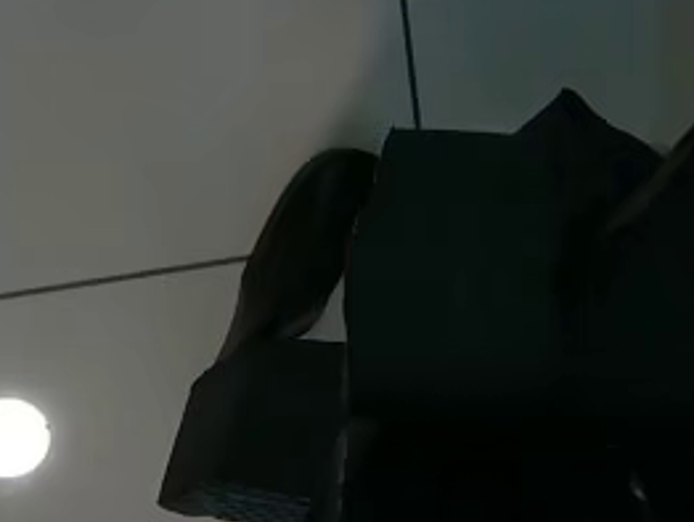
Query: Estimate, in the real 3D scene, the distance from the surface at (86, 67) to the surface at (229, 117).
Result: ~3.2 in.
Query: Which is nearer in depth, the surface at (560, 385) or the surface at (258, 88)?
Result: The surface at (560, 385).
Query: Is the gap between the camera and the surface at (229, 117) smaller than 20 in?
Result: No.
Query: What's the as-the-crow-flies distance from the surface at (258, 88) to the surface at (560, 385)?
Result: ~20.8 in.
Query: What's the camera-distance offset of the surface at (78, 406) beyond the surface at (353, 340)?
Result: ~20.5 in.
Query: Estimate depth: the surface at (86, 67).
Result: ~23.1 in.
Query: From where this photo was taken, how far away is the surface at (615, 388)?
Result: ~3.6 in.
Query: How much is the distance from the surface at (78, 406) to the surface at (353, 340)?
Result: ~21.6 in.
